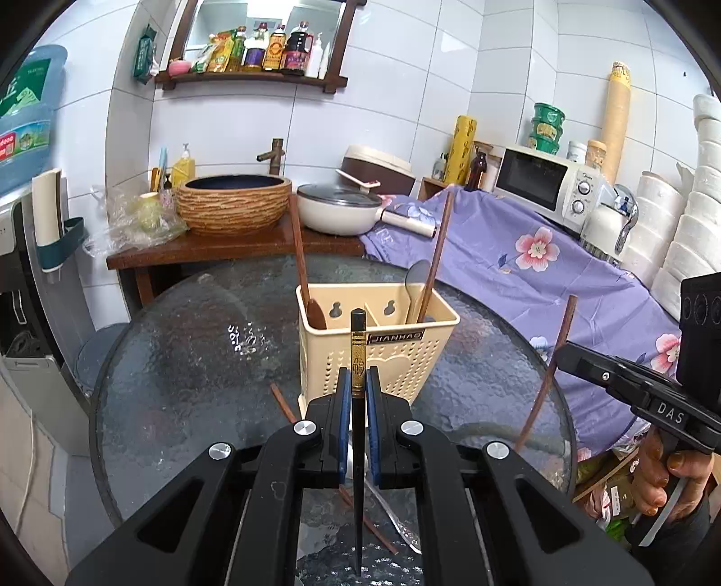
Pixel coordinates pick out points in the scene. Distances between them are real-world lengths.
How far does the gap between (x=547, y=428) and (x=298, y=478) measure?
43.1cm

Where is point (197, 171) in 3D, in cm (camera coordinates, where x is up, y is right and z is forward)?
(53.0, -65.3, 88.1)

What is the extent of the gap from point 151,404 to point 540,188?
123.0 centimetres

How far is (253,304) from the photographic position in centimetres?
48.5

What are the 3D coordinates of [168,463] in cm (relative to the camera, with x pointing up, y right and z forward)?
(-17.2, -20.5, 20.6)

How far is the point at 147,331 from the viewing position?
0.361 metres

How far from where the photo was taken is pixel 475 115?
1107 millimetres

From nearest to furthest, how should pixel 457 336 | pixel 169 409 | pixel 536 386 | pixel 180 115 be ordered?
pixel 169 409 < pixel 536 386 < pixel 457 336 < pixel 180 115

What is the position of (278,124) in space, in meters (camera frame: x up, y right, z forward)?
(0.723, -0.328, 0.913)

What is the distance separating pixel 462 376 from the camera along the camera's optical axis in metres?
0.410

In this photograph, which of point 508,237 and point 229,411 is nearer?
point 229,411

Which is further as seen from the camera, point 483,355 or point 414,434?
point 483,355

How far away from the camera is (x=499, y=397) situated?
1.238 feet

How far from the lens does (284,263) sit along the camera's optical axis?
64.7 centimetres

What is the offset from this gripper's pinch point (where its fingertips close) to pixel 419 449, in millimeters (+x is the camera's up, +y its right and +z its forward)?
(-7, 17, -60)

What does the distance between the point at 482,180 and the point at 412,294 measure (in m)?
1.030

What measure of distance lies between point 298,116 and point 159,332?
0.991m

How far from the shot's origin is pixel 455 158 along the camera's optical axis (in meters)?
1.113

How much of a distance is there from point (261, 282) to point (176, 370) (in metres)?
0.282

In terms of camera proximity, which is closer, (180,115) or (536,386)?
(536,386)

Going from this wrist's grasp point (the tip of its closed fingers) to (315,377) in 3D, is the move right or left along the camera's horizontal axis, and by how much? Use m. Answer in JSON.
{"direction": "left", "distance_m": 0.038}

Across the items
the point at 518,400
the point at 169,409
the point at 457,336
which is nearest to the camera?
the point at 169,409

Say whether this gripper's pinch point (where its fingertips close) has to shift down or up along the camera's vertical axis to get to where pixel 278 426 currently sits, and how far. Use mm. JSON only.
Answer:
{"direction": "down", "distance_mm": 108}

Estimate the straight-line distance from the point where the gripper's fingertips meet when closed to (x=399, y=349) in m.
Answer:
0.115

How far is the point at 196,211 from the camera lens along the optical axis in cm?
64.2

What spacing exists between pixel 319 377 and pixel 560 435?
15.20 inches

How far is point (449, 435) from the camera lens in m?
0.310
